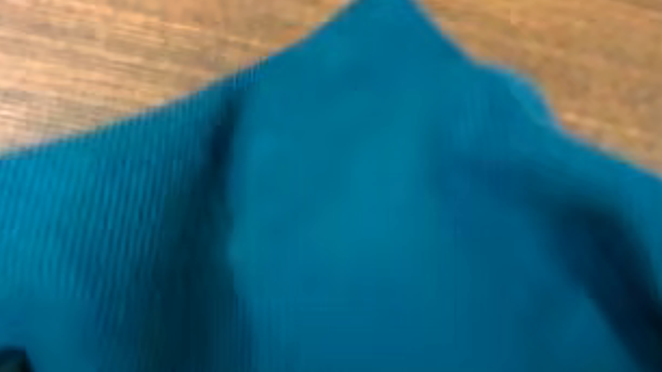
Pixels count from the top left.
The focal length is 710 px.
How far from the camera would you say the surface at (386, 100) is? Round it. 13 cm
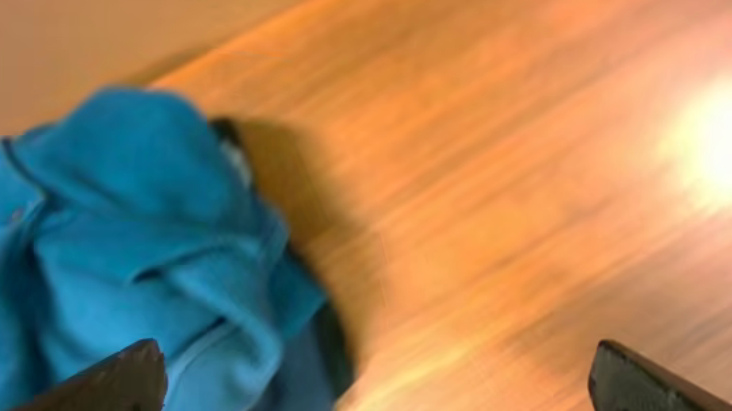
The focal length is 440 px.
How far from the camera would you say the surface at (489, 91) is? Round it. 40 cm
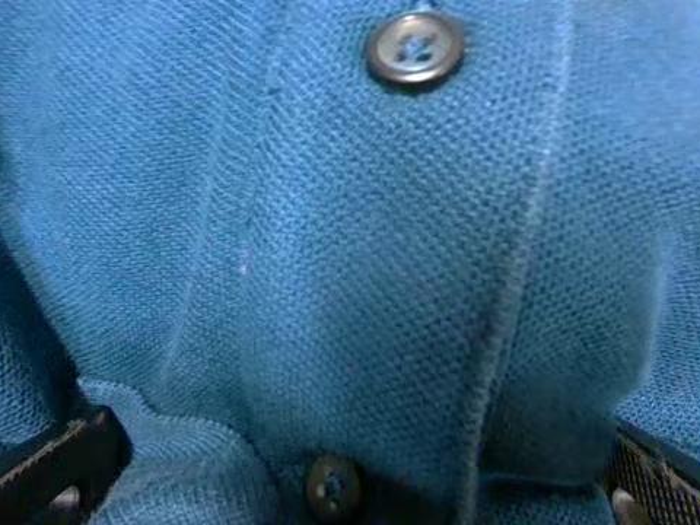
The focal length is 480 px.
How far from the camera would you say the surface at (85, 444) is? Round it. 8 cm
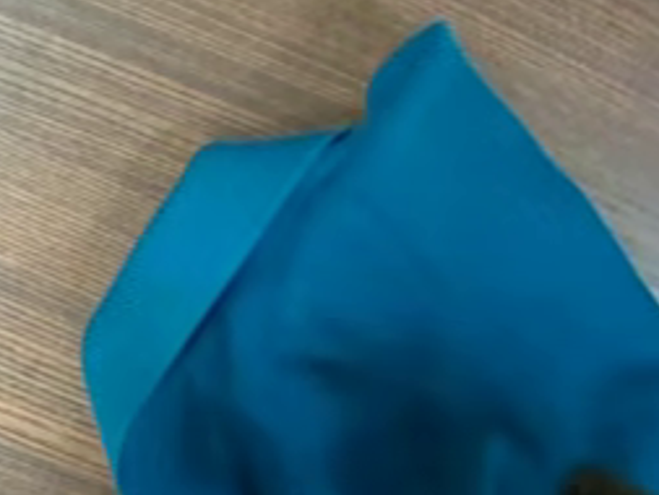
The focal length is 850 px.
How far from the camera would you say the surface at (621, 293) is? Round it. 34 cm
